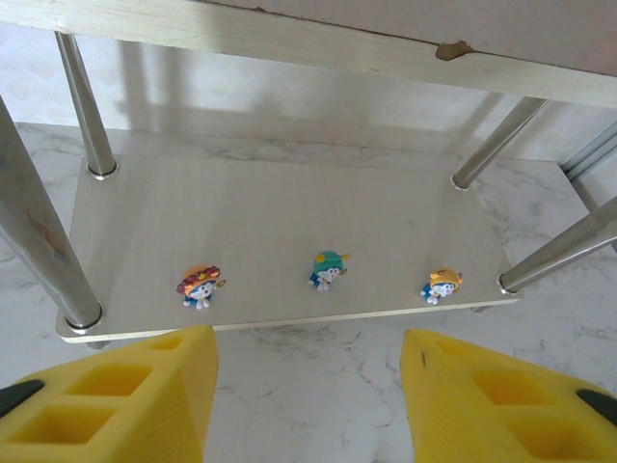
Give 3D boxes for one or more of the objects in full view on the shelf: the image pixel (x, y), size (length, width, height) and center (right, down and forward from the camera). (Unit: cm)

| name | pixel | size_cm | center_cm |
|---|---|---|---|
| toy figurine with yellow hat | [198, 285] | [3.9, 2.2, 4.8] | [-9.3, 4.9, 32.9] |
| toy figurine with green hat | [328, 265] | [3.3, 2.2, 4.5] | [1.9, 4.0, 37.5] |
| toy figurine with yellow hat | [443, 282] | [3.4, 2.2, 4.2] | [14.1, 6.0, 40.6] |

